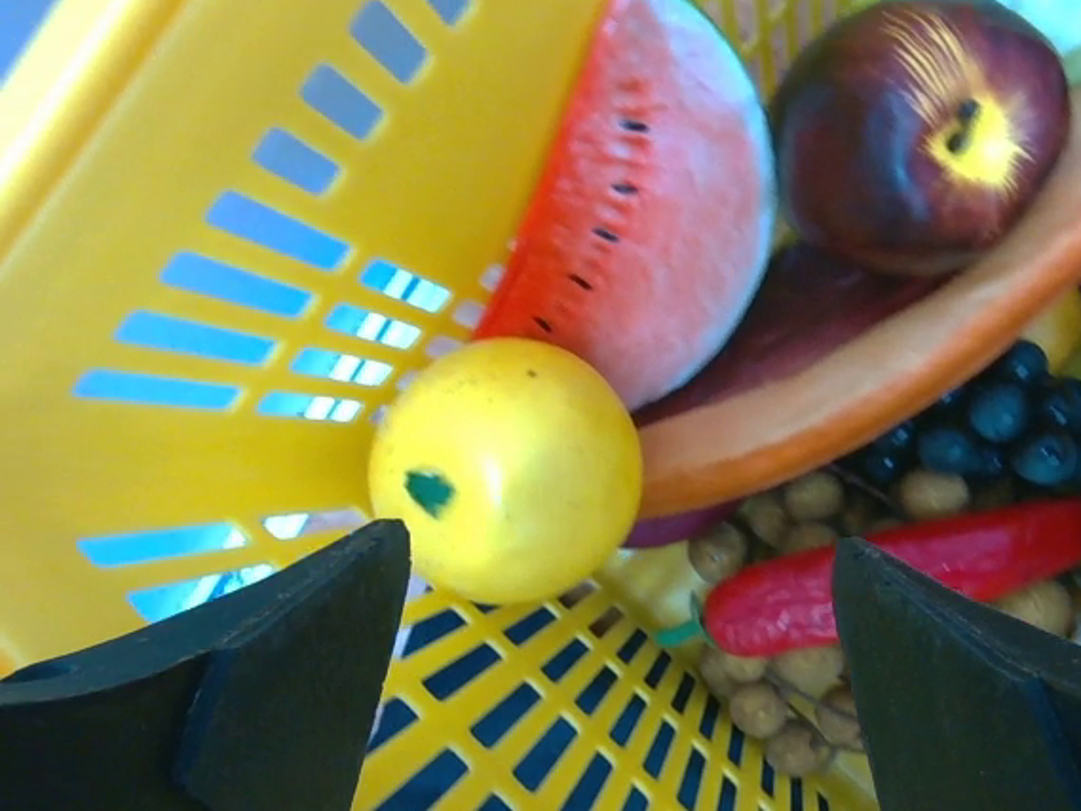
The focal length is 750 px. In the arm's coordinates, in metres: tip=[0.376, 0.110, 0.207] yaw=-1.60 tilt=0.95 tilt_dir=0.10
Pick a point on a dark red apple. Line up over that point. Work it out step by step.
Dark red apple: pixel (924, 109)
Where the gripper would land: (681, 529)
Gap right in the image ≈ 0.067 m
Gap up in the image ≈ 0.107 m
Image right, in the arm's axes = (cos(yaw), sin(yaw)) = (cos(-1.60), sin(-1.60)) = (-0.029, -1.000)
Image up, in the arm's axes = (-sin(yaw), cos(yaw)) = (1.000, -0.029)
Move = gap right × image right + gap up × image up = 0.067 × (-0.029, -1.000) + 0.107 × (1.000, -0.029) = (0.105, -0.070) m
Target = tip + move = (0.376, 0.110) + (0.105, -0.070) = (0.481, 0.040) m
Distance to move = √(0.105² + (-0.070)²) = 0.126 m
Lined up already (within 0.02 m)? 0.126 ≥ 0.02, so no
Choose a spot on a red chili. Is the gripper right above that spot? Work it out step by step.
Red chili: pixel (977, 557)
Where the gripper would land: (681, 529)
Gap right in the image ≈ 0.096 m
Gap up in the image ≈ -0.004 m
Image right, in the arm's axes = (cos(yaw), sin(yaw)) = (cos(-1.60), sin(-1.60)) = (-0.029, -1.000)
Image up, in the arm's axes = (-sin(yaw), cos(yaw)) = (1.000, -0.029)
Move = gap right × image right + gap up × image up = 0.096 × (-0.029, -1.000) + (-0.004) × (1.000, -0.029) = (-0.007, -0.096) m
Target = tip + move = (0.376, 0.110) + (-0.007, -0.096) = (0.369, 0.014) m
Distance to move = √((-0.007)² + (-0.096)²) = 0.096 m
Lined up (within 0.02 m)? 0.096 ≥ 0.02, so no
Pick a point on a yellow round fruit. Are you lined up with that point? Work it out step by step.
Yellow round fruit: pixel (504, 470)
Where the gripper would land: (681, 529)
Gap right in the image ≈ -0.037 m
Gap up in the image ≈ 0.017 m
Image right, in the arm's axes = (cos(yaw), sin(yaw)) = (cos(-1.60), sin(-1.60)) = (-0.029, -1.000)
Image up, in the arm's axes = (-sin(yaw), cos(yaw)) = (1.000, -0.029)
Move = gap right × image right + gap up × image up = -0.037 × (-0.029, -1.000) + 0.017 × (1.000, -0.029) = (0.018, 0.037) m
Target = tip + move = (0.376, 0.110) + (0.018, 0.037) = (0.394, 0.147) m
Distance to move = √(0.018² + 0.037²) = 0.041 m
Lined up (within 0.02 m)? 0.041 ≥ 0.02, so no
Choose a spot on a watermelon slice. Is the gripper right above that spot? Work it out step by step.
Watermelon slice: pixel (656, 206)
Where the gripper would land: (681, 529)
Gap right in the image ≈ -0.001 m
Gap up in the image ≈ 0.095 m
Image right, in the arm's axes = (cos(yaw), sin(yaw)) = (cos(-1.60), sin(-1.60)) = (-0.029, -1.000)
Image up, in the arm's axes = (-sin(yaw), cos(yaw)) = (1.000, -0.029)
Move = gap right × image right + gap up × image up = -0.001 × (-0.029, -1.000) + 0.095 × (1.000, -0.029) = (0.095, -0.002) m
Target = tip + move = (0.376, 0.110) + (0.095, -0.002) = (0.471, 0.108) m
Distance to move = √(0.095² + (-0.002)²) = 0.095 m
Lined up (within 0.02 m)? 0.095 ≥ 0.02, so no
